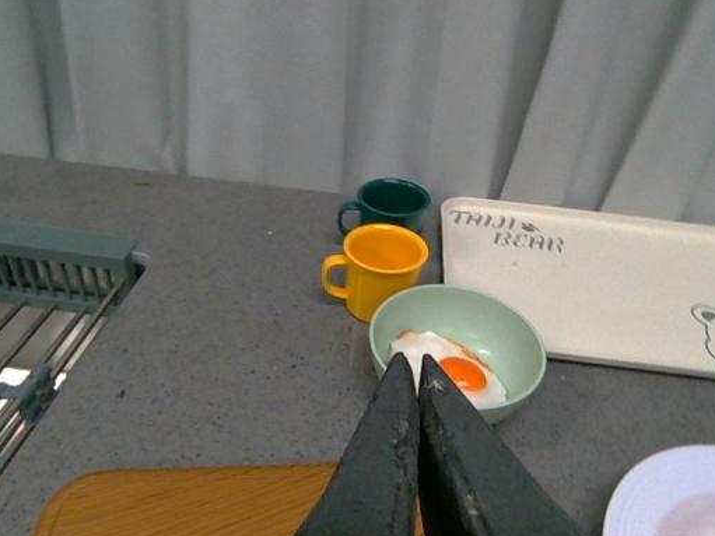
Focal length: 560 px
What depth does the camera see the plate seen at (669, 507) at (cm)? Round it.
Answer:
36 centimeters
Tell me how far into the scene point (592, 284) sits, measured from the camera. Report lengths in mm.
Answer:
599 millimeters
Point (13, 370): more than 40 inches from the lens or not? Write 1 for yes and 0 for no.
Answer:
0
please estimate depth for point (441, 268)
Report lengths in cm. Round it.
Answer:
61 centimeters
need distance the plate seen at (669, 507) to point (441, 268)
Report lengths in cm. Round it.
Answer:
31 centimeters
